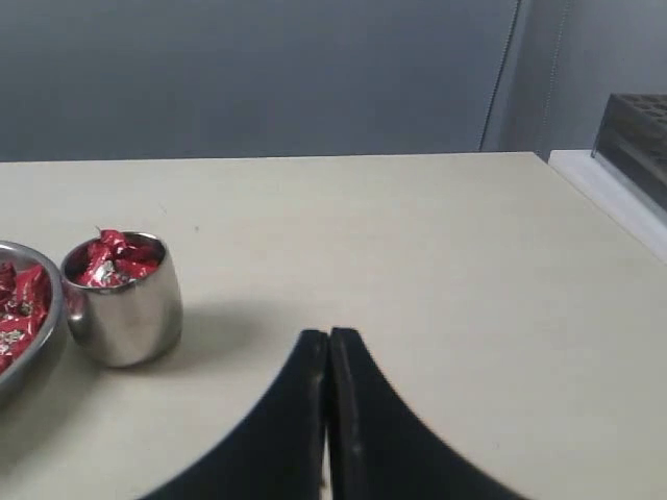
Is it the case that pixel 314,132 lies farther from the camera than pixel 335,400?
yes

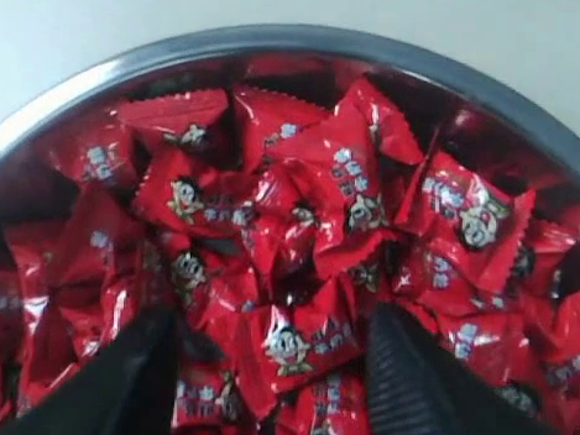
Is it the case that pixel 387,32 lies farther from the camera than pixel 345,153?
yes

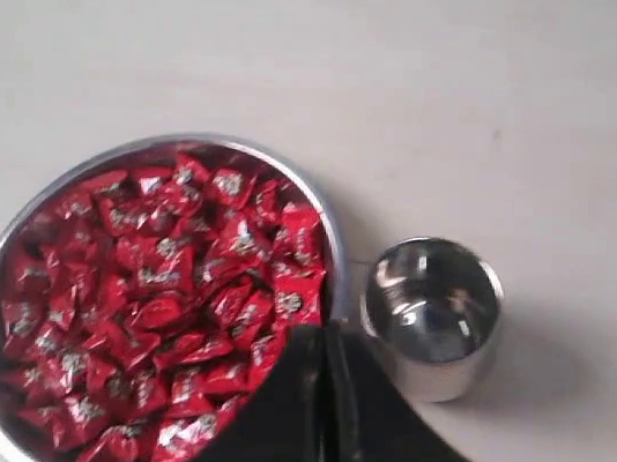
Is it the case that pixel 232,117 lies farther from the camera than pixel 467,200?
yes

